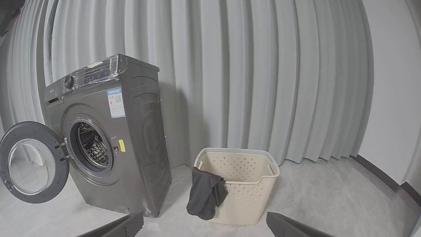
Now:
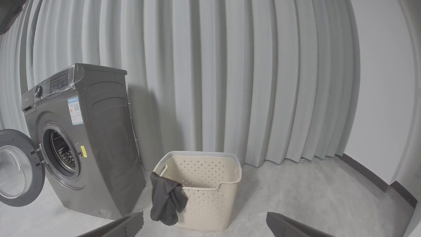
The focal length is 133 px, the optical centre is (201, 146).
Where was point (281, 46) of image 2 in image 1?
[303, 50]
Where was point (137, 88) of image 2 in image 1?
[165, 86]
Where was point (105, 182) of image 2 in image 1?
[142, 177]
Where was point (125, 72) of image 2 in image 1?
[158, 69]
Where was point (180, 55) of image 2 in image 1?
[209, 54]
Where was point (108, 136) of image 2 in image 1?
[145, 131]
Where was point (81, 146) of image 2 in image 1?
[120, 140]
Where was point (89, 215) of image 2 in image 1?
[115, 211]
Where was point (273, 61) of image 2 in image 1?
[297, 64]
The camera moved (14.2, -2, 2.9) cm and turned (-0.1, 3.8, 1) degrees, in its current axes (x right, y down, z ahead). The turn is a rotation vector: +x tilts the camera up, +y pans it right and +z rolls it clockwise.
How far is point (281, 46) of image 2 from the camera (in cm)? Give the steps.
Same point in image 1: (303, 50)
Lens distortion: too large to triangulate
Depth ≈ 75.4 cm
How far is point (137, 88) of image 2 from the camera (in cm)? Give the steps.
Same point in image 1: (165, 86)
Lens distortion: too large to triangulate
Depth ≈ 87.7 cm
